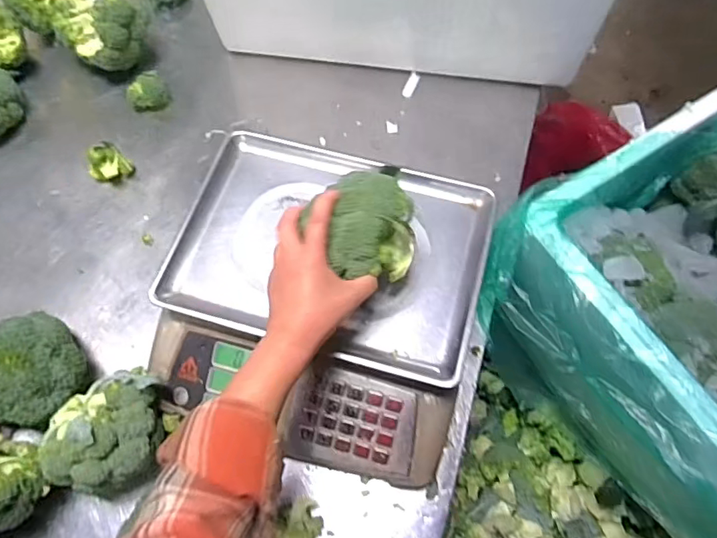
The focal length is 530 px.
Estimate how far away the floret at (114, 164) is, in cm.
75.8
